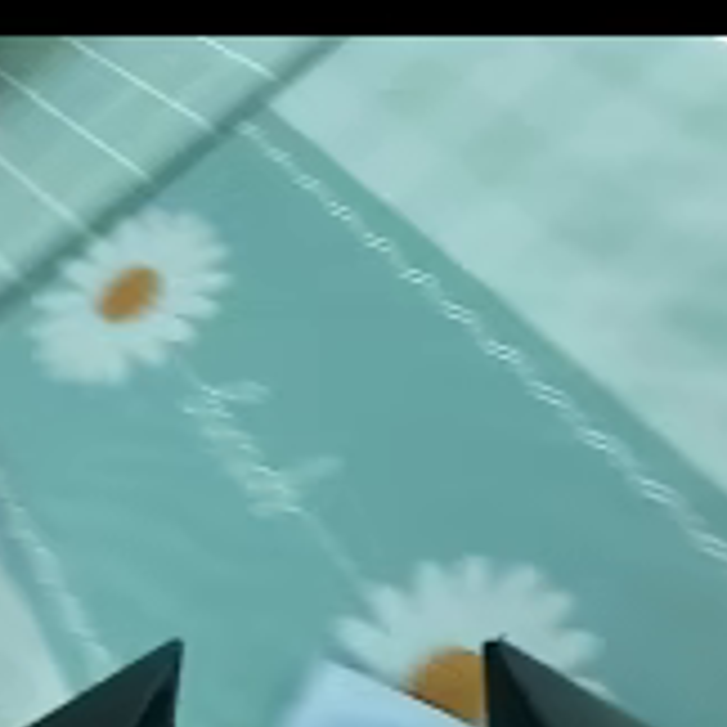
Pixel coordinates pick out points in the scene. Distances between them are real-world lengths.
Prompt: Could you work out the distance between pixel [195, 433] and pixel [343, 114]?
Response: 0.210 metres

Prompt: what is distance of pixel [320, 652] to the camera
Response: 0.427 metres

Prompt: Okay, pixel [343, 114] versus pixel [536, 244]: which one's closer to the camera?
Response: Pixel [536, 244]

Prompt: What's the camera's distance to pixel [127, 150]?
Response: 0.667 metres

